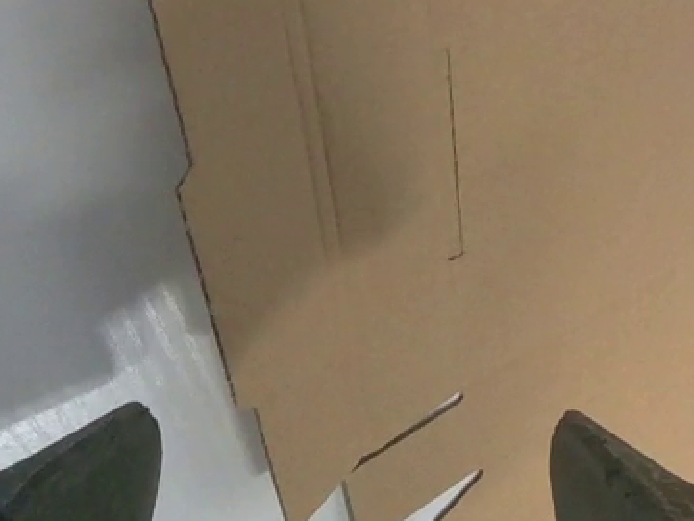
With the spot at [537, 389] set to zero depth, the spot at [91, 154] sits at -0.09m.
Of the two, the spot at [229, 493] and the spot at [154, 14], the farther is the spot at [229, 493].
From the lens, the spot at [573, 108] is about 0.20m away.
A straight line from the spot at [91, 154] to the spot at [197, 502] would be 0.08m long.
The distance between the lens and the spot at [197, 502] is 0.18m.
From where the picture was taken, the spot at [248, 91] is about 0.15m away.
